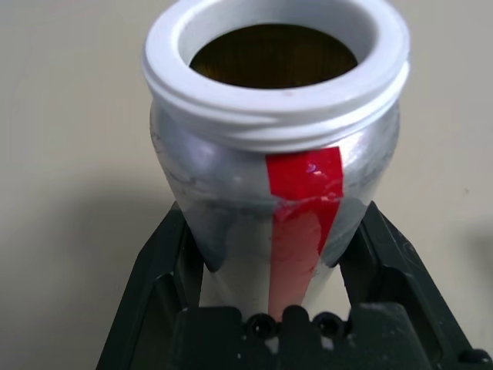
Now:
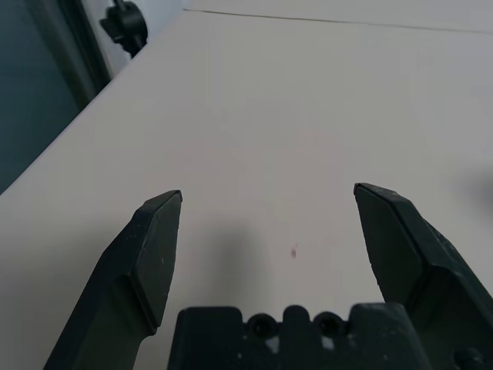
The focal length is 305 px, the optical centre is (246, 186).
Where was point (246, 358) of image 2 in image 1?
on the gripper
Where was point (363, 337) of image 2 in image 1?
on the gripper
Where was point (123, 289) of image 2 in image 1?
on the gripper
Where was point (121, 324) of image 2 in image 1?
on the gripper
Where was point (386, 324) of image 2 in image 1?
on the gripper
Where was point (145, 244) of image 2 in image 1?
on the gripper
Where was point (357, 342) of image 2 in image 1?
on the gripper
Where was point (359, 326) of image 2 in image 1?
on the gripper
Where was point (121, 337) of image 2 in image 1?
on the gripper
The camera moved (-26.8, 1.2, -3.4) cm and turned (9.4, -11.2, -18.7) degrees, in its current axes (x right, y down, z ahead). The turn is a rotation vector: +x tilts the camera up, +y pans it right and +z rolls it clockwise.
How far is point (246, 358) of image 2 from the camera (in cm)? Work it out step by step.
Same point in image 1: it moves with the camera, so can't triangulate
Depth: about 5.6 cm
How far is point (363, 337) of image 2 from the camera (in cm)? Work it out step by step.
Same point in image 1: it moves with the camera, so can't triangulate
Depth: about 5.9 cm
